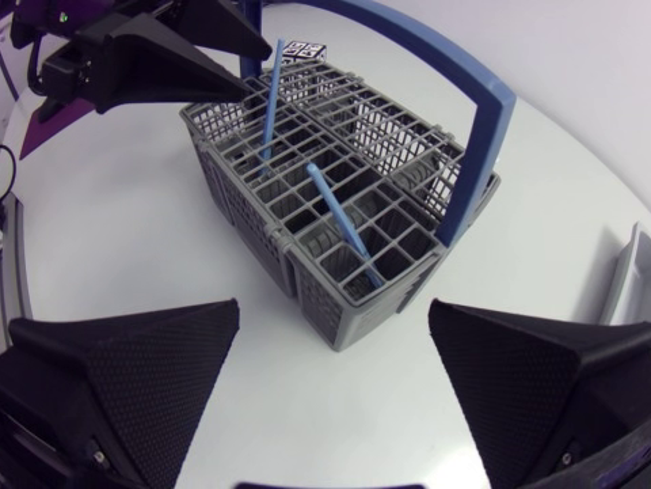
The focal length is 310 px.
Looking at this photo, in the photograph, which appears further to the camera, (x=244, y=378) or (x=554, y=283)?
(x=554, y=283)

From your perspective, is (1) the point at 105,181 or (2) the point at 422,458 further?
(1) the point at 105,181

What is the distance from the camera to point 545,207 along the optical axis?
1.113 ft

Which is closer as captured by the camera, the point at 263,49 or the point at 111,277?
the point at 263,49

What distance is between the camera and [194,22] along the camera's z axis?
0.169 m

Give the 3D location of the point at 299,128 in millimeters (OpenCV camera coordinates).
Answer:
(-19, -82, 207)

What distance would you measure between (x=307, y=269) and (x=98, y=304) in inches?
9.85

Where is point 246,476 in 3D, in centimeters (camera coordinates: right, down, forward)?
(-6.4, 18.2, 18.7)

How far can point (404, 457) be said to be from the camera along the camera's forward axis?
0.198 metres

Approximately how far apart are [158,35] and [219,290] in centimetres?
21.6

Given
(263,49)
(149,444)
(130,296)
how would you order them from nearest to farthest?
1. (149,444)
2. (263,49)
3. (130,296)

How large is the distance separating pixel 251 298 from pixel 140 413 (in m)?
0.221

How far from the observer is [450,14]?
50.4 centimetres

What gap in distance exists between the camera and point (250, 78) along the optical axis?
0.785ft

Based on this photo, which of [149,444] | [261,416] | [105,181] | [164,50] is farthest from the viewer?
[105,181]

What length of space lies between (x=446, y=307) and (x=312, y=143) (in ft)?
0.508

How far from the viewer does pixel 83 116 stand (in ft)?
1.403

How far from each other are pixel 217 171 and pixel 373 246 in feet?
0.410

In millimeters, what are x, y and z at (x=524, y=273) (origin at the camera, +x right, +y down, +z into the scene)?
(216, 35, 287)

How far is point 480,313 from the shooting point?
7.4cm

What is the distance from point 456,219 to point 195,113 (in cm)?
21.2

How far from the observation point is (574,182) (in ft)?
1.222

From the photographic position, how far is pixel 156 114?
413 mm
